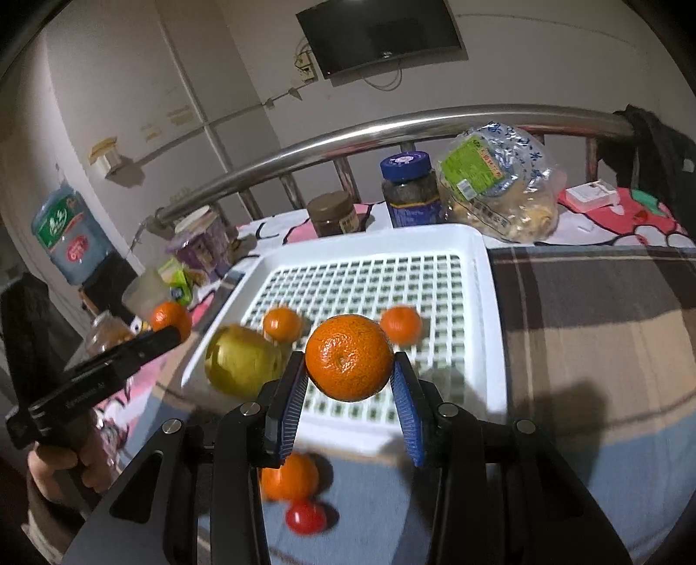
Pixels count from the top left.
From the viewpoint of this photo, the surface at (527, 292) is 9 inches away.
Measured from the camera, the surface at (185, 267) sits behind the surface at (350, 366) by 14 inches.
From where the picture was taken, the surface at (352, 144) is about 19 inches away.
